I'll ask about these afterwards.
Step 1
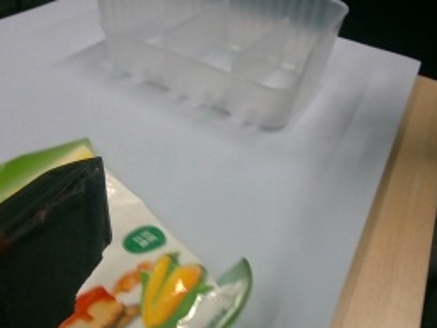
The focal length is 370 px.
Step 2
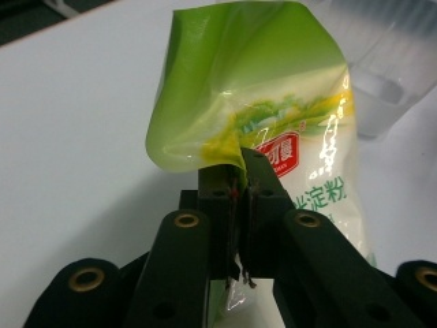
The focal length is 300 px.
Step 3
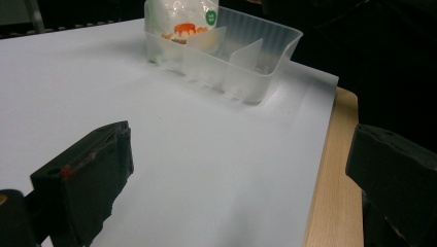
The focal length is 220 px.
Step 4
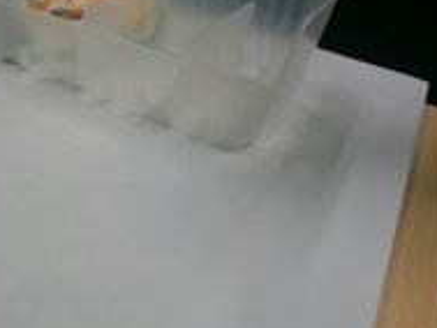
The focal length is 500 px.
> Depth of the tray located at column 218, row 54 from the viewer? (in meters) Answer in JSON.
{"value_m": 0.378}
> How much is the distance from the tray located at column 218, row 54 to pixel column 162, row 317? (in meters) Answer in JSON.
{"value_m": 0.223}
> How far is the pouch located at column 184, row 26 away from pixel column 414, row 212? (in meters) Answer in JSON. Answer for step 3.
{"value_m": 0.381}
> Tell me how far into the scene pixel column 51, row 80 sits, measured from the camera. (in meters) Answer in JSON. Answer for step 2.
{"value_m": 0.315}
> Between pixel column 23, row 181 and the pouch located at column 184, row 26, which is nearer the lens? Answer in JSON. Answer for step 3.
{"value": "pixel column 23, row 181"}
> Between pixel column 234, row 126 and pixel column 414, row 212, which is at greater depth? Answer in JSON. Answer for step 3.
{"value": "pixel column 234, row 126"}
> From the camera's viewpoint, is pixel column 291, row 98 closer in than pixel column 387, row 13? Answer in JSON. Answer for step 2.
{"value": true}
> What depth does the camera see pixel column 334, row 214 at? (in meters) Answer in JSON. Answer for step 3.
{"value_m": 0.224}
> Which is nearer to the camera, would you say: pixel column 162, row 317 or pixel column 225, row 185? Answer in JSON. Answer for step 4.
{"value": "pixel column 162, row 317"}
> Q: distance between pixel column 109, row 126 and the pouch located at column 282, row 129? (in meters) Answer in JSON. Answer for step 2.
{"value_m": 0.200}
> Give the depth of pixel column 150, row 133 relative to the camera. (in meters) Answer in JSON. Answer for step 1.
{"value_m": 0.347}
